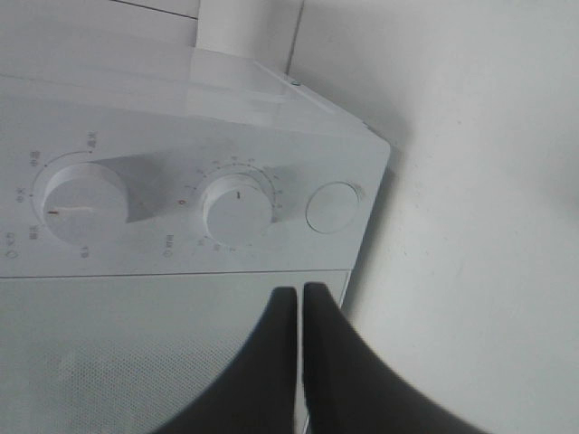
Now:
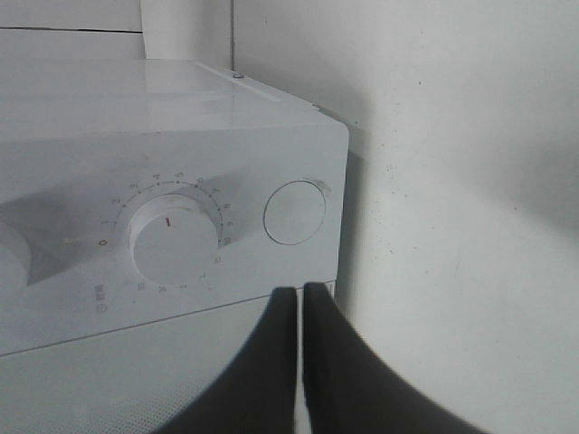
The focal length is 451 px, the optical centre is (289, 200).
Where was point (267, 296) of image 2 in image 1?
[295, 272]
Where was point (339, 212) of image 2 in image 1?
[368, 214]
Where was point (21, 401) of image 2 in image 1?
[90, 316]
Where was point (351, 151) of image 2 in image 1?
[388, 166]
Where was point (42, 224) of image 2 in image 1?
[143, 179]
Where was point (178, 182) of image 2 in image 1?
[248, 165]
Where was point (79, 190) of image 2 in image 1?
[175, 157]
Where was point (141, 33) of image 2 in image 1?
[196, 19]
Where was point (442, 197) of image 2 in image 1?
[458, 216]
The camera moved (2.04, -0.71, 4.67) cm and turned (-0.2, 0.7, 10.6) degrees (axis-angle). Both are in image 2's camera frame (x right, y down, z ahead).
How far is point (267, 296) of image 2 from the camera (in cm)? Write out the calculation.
In image 1: (295, 272)
Lens distortion: small
Corrected for the turn = (295, 272) rotated by (0.2, -0.7, -10.6) degrees = (303, 269)
Parallax in x = 303 - 267 = 36 px
Pixels from centre = 303 - 289 = 14 px
Depth = (focal length * move right - pixels from centre * move ahead) / parallax = (451 * 2.04 - 14 * 4.67) / 36 = (920.04 - 65.38) / 36 = 854.66 / 36 = 23.7 cm
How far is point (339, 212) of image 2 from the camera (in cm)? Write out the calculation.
In image 1: (368, 214)
Lens distortion: small
Corrected for the turn = (368, 214) rotated by (0.2, -0.7, -10.6) degrees = (363, 198)
Parallax in x = 363 - 339 = 24 px
Pixels from centre = 363 - 289 = 74 px
Depth = (focal length * move right - pixels from centre * move ahead) / parallax = (451 * 2.04 - 74 * 4.67) / 24 = (920.04 - 345.58) / 24 = 574.46 / 24 = 23.9 cm
